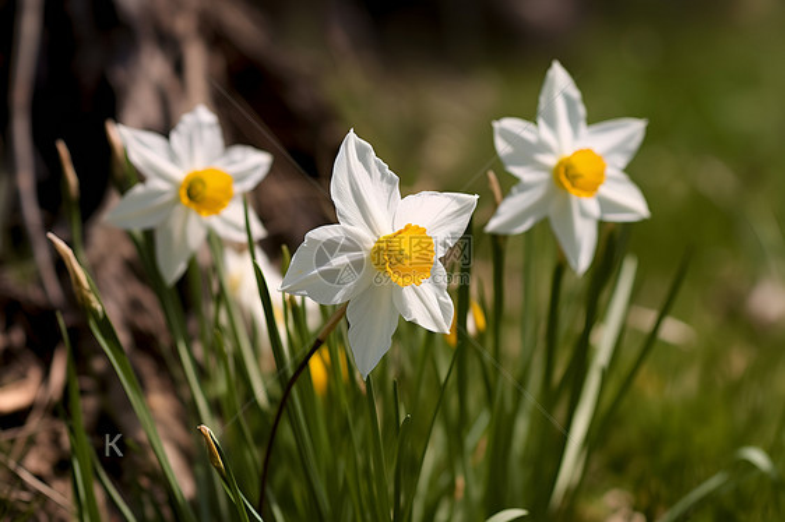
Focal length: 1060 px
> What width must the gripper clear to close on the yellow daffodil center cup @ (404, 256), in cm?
around 2 cm
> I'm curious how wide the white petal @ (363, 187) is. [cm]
around 2 cm
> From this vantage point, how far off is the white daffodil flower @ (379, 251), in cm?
around 32 cm
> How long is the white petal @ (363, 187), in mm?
around 32 mm
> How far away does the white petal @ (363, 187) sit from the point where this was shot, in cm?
around 32 cm
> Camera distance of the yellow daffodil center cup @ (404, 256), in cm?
around 32 cm
